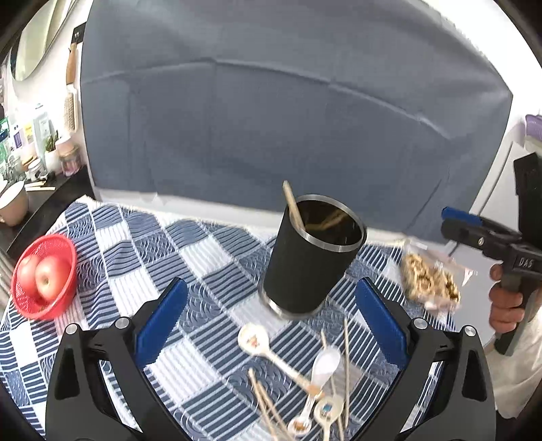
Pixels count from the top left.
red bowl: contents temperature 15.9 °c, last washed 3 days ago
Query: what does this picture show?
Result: a gripper reaches over a table with a patterned cloth, where several spoons and other utensils lie near a dark container.
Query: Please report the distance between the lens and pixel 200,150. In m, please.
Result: 0.39
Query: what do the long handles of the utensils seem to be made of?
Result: some of them look like wood.
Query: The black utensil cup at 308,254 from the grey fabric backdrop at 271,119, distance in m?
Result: 0.26
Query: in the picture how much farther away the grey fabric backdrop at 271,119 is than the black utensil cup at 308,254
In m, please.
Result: 0.13
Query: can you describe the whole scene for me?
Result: a table covered in a blue and white patterned cloth holds a black container with a wooden handle sticking out, a red bowl with round reddish things in it, and a bunch of utensils lying in front. a big grey sheet hangs behind the table, and a hand on the right is holding a black device. dark gripper fingers come in from the bottom of the view.
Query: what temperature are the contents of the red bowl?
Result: 15.9 °c
